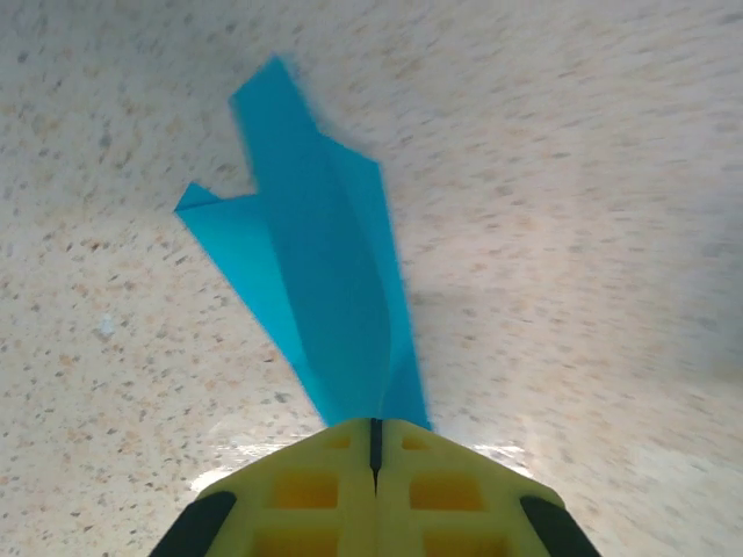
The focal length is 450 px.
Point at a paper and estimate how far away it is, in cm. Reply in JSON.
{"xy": [303, 248], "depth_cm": 17.9}
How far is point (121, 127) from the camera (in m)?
0.17
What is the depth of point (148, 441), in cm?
18.0
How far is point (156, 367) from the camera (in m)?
0.18
